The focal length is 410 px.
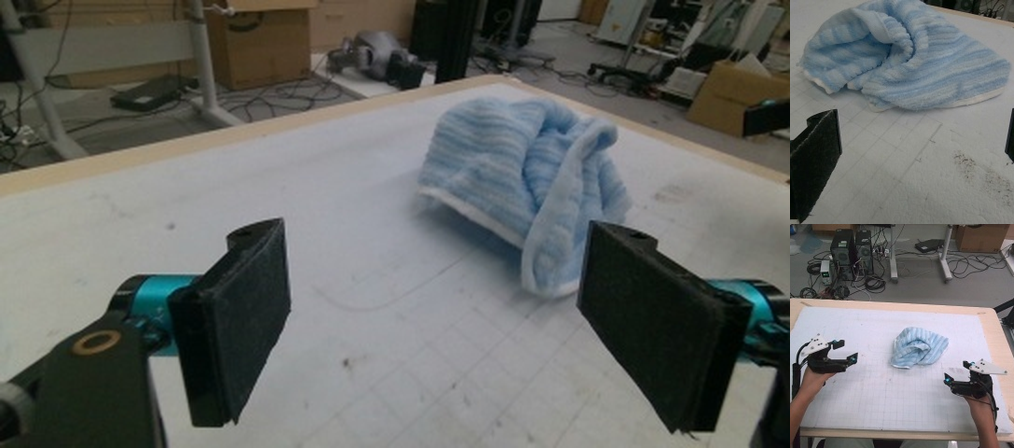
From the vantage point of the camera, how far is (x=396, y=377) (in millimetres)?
193

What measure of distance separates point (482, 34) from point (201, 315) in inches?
147.79

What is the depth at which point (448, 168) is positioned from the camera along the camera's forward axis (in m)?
0.29

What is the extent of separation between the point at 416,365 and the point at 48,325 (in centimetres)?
18.0

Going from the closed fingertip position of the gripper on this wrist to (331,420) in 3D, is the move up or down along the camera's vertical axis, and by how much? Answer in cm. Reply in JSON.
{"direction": "down", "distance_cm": 7.7}

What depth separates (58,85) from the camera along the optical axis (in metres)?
2.00

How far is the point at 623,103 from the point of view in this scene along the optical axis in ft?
9.37

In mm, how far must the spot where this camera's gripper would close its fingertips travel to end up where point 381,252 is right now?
154

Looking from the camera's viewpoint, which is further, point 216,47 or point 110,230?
point 216,47

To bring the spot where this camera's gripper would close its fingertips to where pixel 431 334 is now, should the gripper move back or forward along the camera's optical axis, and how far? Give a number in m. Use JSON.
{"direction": "forward", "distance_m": 0.102}

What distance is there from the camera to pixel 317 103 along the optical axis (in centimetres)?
219.8

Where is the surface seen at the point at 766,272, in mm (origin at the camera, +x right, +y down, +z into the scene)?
(273, 36, 295)

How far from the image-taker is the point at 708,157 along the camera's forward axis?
1.575 ft

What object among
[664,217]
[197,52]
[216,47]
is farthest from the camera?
[216,47]

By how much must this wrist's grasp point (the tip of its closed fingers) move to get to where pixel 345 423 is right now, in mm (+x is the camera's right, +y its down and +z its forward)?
(-31, 77, 59)

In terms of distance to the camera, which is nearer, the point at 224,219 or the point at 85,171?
the point at 224,219

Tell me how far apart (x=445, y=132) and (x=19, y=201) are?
0.964 ft

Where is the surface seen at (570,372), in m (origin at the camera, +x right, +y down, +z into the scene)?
(0.090, 0.076, 0.206)

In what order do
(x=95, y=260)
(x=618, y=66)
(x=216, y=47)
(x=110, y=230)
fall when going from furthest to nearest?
(x=618, y=66), (x=216, y=47), (x=110, y=230), (x=95, y=260)

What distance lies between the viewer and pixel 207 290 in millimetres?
67

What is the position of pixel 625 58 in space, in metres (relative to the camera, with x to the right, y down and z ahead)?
(1.912, -1.375, 3.341)

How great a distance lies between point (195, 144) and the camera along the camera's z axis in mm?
360

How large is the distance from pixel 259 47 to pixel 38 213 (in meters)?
2.22

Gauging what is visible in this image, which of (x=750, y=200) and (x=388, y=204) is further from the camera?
(x=750, y=200)

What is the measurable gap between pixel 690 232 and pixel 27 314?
446 millimetres

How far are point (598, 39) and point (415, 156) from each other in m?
4.72

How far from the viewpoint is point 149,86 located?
201.1 centimetres
